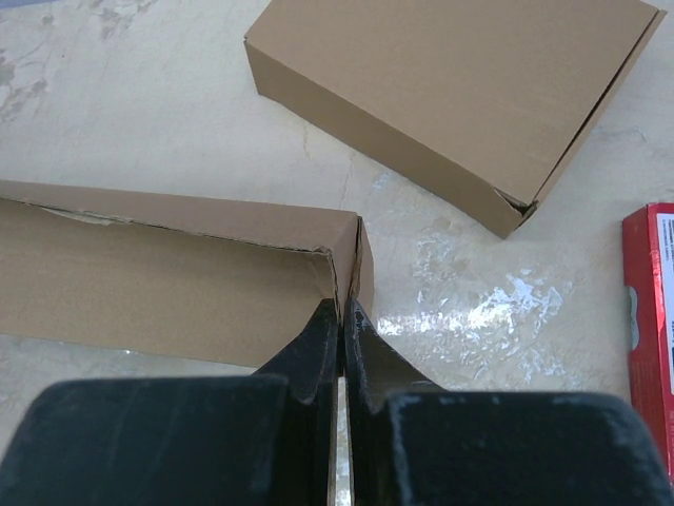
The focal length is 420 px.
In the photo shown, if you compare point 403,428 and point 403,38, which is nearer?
point 403,428

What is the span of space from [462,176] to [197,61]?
287mm

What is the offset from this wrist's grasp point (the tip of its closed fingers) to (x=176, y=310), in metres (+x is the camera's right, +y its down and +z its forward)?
(-0.065, 0.002, 0.013)

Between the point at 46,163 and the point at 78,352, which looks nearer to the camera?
the point at 78,352

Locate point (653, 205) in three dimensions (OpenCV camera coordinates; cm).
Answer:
(21.6, -3.8, 28.6)

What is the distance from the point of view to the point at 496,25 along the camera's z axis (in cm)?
30.7

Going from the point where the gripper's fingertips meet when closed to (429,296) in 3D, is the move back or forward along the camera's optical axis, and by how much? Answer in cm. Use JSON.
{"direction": "forward", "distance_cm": 18.0}

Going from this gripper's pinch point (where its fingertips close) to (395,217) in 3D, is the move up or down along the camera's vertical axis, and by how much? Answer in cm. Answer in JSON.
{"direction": "up", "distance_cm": 5.3}

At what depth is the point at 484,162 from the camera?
0.931ft

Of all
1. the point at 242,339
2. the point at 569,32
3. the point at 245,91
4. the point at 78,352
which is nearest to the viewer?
the point at 242,339

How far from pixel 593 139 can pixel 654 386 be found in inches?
7.85

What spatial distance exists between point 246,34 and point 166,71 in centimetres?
12.3

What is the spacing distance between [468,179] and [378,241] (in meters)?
0.089

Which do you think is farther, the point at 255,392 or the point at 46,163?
the point at 46,163

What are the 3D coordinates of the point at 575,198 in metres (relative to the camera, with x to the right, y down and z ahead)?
(0.188, -0.050, 0.336)

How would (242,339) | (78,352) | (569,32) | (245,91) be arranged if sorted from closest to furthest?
(242,339) < (569,32) < (78,352) < (245,91)

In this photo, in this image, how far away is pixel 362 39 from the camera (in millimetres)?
316

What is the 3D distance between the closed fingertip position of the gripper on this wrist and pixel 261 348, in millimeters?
33

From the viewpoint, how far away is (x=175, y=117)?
39.1 centimetres

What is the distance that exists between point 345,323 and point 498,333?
0.234 meters

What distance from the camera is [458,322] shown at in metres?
0.323

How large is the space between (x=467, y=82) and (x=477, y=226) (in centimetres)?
11.0

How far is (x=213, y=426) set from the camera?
0.032 m

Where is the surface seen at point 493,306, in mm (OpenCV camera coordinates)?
(116, 36, 323)

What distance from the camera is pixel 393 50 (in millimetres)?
311

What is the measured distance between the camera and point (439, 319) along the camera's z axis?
1.066 feet

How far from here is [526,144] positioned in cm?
28.3
